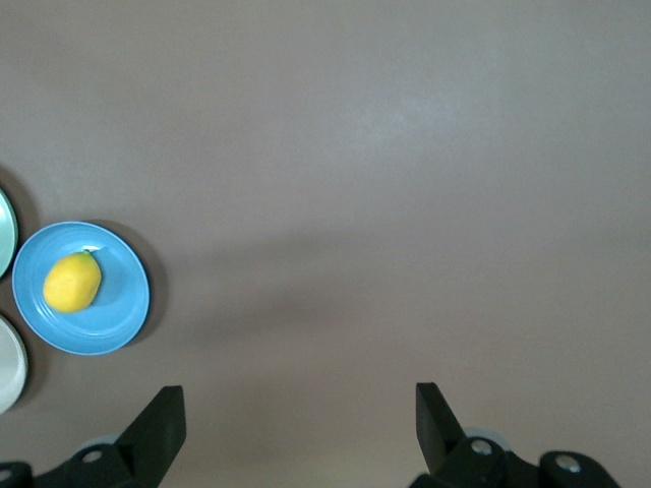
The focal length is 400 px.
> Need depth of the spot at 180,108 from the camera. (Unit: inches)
It's 20.6 inches away.
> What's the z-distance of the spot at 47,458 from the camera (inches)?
Depth: 24.8 inches.
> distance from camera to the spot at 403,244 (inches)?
Somewhere near 21.5 inches.
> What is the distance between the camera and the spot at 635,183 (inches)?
It's roughly 20.3 inches from the lens.
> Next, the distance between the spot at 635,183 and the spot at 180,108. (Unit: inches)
About 24.1 inches apart.
